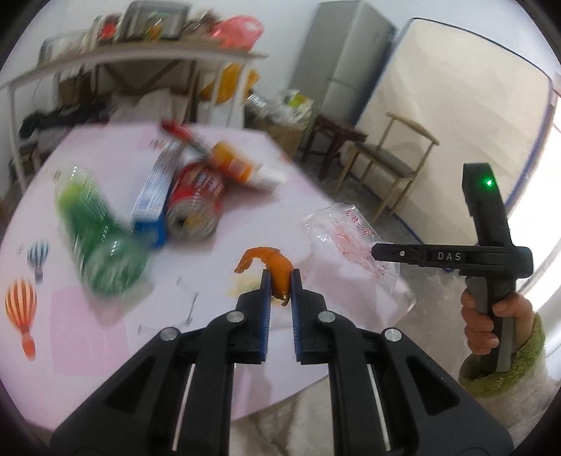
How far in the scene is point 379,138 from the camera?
1624 millimetres

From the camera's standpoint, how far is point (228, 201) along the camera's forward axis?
1.044 feet

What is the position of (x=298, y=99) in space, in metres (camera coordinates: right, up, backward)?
(0.156, 1.148, -1.757)

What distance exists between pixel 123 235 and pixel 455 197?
167.6 cm

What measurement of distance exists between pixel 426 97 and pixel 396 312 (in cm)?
175.5

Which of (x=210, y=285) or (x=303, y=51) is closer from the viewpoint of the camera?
(x=210, y=285)

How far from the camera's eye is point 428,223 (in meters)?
1.33

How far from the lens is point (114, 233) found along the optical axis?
0.439ft

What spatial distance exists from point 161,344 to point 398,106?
78.19 inches

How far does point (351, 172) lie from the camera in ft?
6.13

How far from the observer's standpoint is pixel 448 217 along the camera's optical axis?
3.904ft

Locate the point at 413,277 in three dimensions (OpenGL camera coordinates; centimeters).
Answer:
(77.2, -31.6, -106.6)

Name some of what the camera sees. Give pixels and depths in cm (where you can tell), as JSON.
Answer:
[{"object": "blue box", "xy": [153, 207], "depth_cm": 19.7}, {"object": "orange peel", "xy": [270, 264]}, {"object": "wooden chair", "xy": [389, 158], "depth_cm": 124.7}, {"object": "shelf", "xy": [133, 51]}, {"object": "pink table", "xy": [105, 309], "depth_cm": 14.0}, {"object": "red can", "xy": [195, 205], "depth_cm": 20.5}]

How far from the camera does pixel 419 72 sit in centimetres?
117.3

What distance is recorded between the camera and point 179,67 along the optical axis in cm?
116.2

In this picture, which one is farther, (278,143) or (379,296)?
(278,143)

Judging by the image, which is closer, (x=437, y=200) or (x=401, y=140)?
(x=437, y=200)

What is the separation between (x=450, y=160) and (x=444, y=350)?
1.23 meters
